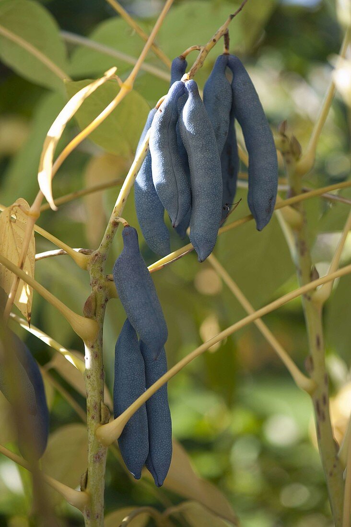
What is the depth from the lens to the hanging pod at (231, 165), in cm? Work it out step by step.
Edges: (231, 111), (223, 219)
Physical size parallel to the image plane ≈ 5.9 cm
Size in the image = √((231 − 223)² + (219 − 111)²) = 108 px
Focal length ≈ 1880 px
Depth = focal length × physical size / size in the image = 1880 × 5.9 / 108 = 102.7 cm
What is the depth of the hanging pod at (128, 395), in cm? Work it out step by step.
Edges: (126, 319), (135, 478)
Physical size parallel to the image plane ≈ 8.1 cm
Size in the image = √((135 − 126)² + (478 − 319)²) = 159 px
Depth = focal length × physical size / size in the image = 1880 × 8.1 / 159 = 95.8 cm
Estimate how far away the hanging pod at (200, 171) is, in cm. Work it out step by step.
Edges: (192, 79), (208, 256)
Physical size parallel to the image plane ≈ 9.0 cm
Size in the image = √((208 − 192)² + (256 − 79)²) = 178 px
Depth = focal length × physical size / size in the image = 1880 × 9.0 / 178 = 95.1 cm
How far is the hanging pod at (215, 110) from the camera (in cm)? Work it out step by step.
Edges: (220, 55), (220, 155)
Physical size parallel to the image plane ≈ 5.3 cm
Size in the image = 155 − 55 = 100 px
Depth = focal length × physical size / size in the image = 1880 × 5.3 / 100 = 99.6 cm
